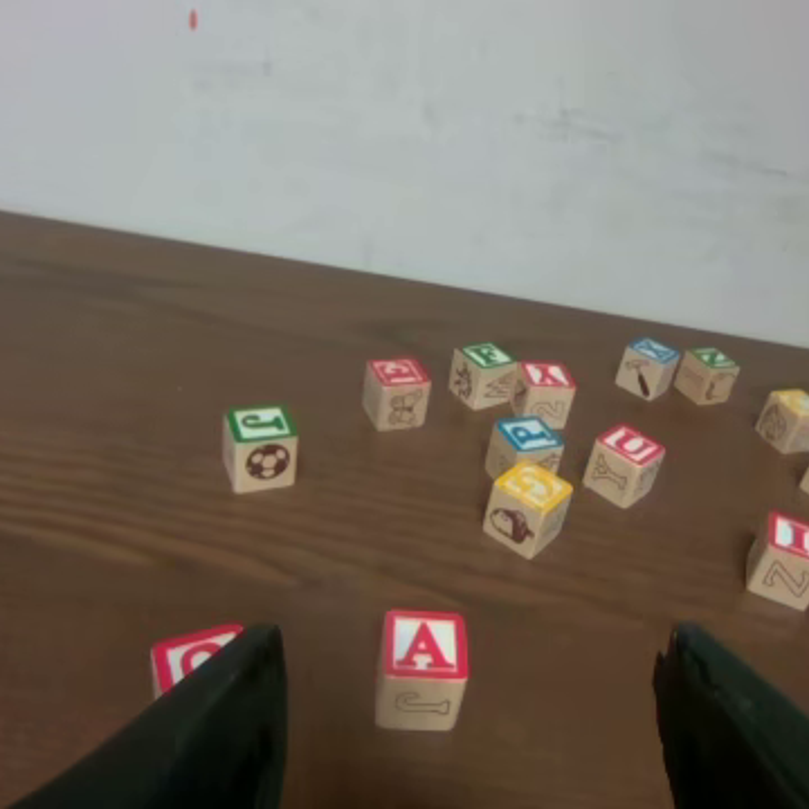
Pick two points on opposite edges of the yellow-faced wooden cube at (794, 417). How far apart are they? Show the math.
Physical size ~ 4.2 cm
Endpoints: (778, 450), (806, 394)
Apparent size = sqrt((806 - 778)**2 + (450 - 394)**2) = 63 px
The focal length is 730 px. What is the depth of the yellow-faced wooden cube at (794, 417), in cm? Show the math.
Depth = focal length * physical size / apparent size = 730 * 4.2 / 63 = 48.7 cm
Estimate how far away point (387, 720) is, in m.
0.263
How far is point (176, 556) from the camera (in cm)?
31.6
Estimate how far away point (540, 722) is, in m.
0.279
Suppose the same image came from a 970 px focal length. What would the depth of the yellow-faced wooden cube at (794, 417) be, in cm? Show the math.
Depth = focal length * physical size / apparent size = 970 * 4.2 / 63 = 64.7 cm
